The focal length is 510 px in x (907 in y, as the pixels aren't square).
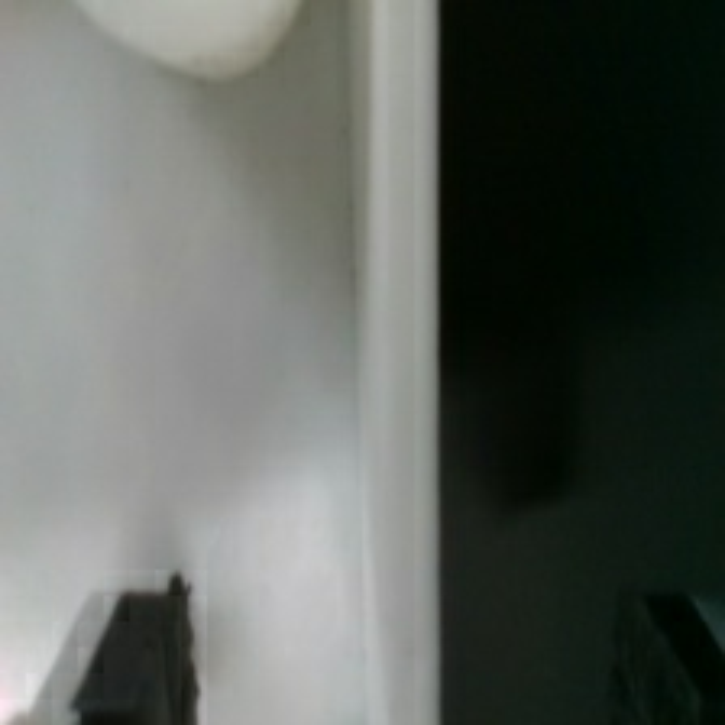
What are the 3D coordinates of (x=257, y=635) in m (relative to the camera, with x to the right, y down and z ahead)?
(-0.022, 0.031, 0.102)

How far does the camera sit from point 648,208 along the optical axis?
0.103m

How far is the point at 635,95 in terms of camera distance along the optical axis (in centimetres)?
9.9

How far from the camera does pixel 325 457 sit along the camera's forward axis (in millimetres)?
99

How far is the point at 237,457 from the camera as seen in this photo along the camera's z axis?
9.7cm

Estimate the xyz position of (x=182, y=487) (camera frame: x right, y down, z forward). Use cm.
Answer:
(-3.5, 1.4, 9.6)

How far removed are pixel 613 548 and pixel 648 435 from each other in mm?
16

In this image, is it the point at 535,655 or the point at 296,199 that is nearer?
the point at 296,199

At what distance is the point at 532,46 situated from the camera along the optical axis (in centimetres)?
9.5

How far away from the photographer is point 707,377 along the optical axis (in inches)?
4.35

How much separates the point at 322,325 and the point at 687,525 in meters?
0.086

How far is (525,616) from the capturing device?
0.112m

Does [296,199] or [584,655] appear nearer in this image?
[296,199]

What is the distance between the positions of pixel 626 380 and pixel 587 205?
23 mm

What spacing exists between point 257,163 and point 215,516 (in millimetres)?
38

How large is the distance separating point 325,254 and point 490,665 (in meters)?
0.062

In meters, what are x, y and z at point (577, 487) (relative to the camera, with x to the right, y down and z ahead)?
(0.045, 0.016, 0.109)

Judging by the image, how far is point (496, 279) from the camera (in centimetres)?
10.0

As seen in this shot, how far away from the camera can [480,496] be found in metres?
0.106
